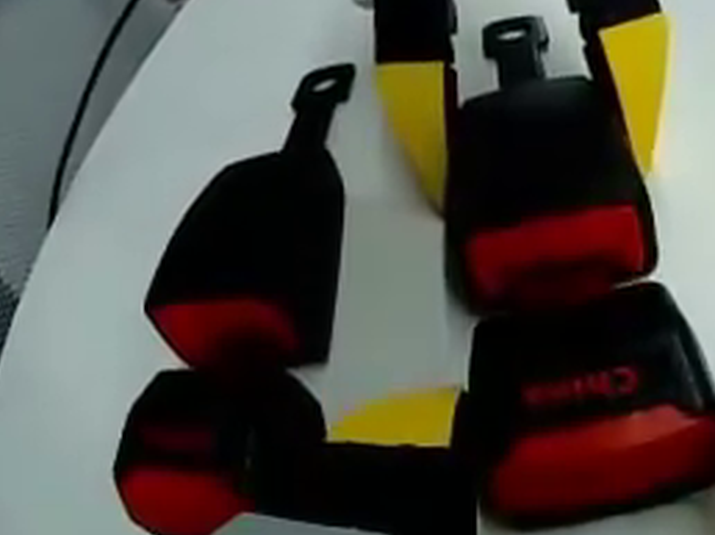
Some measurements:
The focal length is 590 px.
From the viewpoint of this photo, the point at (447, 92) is 16.6 cm away.
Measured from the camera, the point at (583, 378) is 11.0 cm away.
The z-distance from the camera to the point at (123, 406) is 18.8 cm.
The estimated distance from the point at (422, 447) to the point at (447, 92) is 11.0 cm.
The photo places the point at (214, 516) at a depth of 12.2 cm.
